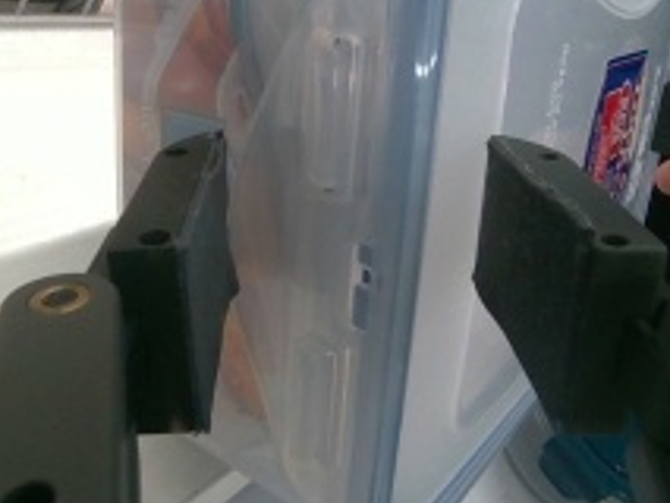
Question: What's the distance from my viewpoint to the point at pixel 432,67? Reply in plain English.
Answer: The estimated depth of the point at pixel 432,67 from the camera is 4 in.

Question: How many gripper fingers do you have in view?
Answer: Two fingers.

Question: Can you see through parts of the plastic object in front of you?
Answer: Yes, parts of it are see-through.

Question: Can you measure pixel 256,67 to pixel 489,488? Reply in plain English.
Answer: distance from pixel 256,67 to pixel 489,488 is roughly 17 in

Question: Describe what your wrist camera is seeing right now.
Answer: Two dark gripper fingers reach in from the left and right, with a translucent plastic container standing between and behind them. The container has a bluish rim and clear latch-like side flaps, and a red and blue label shows on its right side. There is a bright white area at the upper left and something teal at the lower right.

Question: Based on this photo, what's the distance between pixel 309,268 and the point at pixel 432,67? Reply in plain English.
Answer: Measured point to point, pixel 309,268 and the point at pixel 432,67 are 2 in apart.

